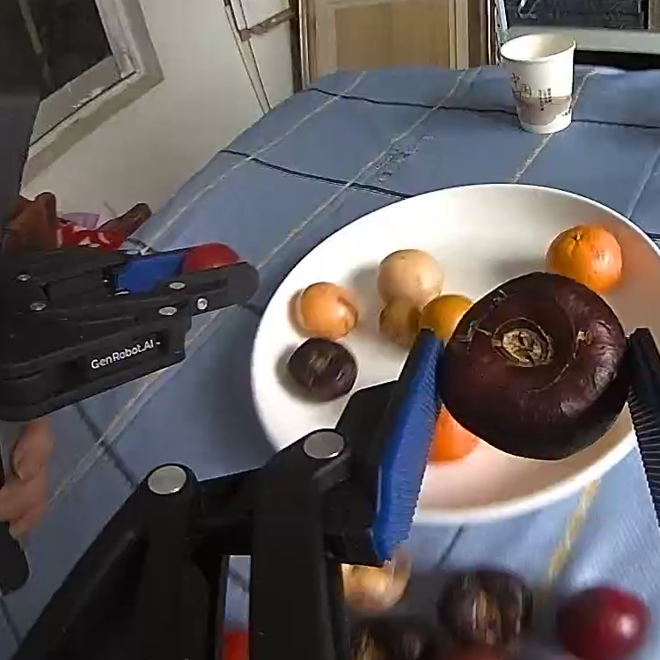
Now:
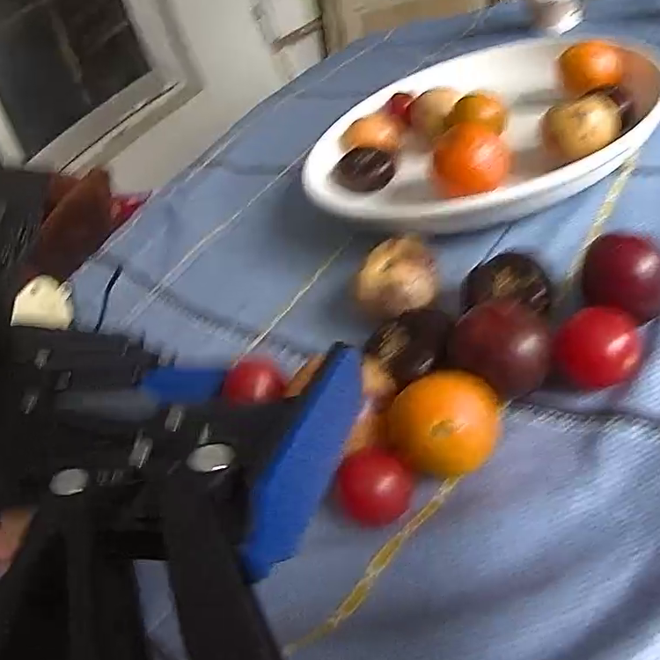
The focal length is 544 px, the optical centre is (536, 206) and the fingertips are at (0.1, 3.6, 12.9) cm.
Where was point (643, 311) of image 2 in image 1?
[618, 658]
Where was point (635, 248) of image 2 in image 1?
[617, 604]
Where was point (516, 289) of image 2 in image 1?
[492, 619]
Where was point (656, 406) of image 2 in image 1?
out of view
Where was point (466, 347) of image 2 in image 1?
out of view
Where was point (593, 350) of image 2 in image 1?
out of view
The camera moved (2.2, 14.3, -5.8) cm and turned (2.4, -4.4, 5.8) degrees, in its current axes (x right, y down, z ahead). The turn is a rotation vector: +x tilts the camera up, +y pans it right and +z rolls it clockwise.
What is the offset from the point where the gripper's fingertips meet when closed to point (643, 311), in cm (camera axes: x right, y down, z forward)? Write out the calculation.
Same point in image 1: (618, 658)
Lens distortion: too large to triangulate
Depth ≈ 20.7 cm
Right of the camera ≈ 4.2 cm
Down from the camera ≈ 4.1 cm
From the fingertips = (right, down, depth) - fingertips = (4.2, 4.1, 20.7) - (0.1, 3.6, 12.9) = (4.1, 0.5, 7.8) cm
Would the fingertips close on that exact spot? no
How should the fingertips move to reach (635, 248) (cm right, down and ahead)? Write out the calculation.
Same point in image 1: (617, 604)
Lens distortion: too large to triangulate
Depth ≈ 20.9 cm
Right of the camera = (x - centre x) × depth / focal length = (635 - 536) × 20.9 / 544 = 3.8 cm
Down from the camera = (y - centre y) × depth / focal length = (248 - 206) × 20.9 / 544 = 1.6 cm
From the fingertips = (right, down, depth) - fingertips = (3.8, 1.6, 20.9) - (0.1, 3.6, 12.9) = (3.7, -2.0, 8.0) cm
Would the fingertips close on that exact spot? no
